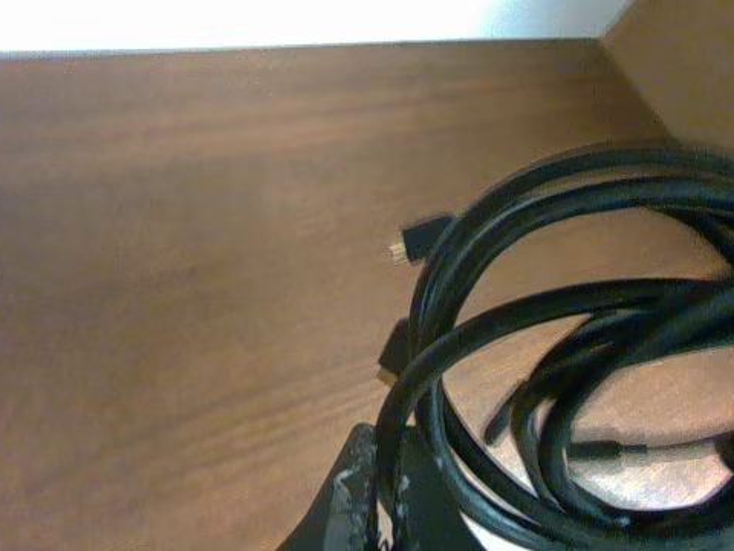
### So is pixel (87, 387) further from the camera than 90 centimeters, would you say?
No.

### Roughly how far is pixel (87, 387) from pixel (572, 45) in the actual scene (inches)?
34.0 inches.

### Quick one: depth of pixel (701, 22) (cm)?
73.5 centimeters.

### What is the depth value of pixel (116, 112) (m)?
0.474 meters.

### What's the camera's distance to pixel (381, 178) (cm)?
54.5 centimeters.

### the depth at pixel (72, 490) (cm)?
33.2 centimeters.

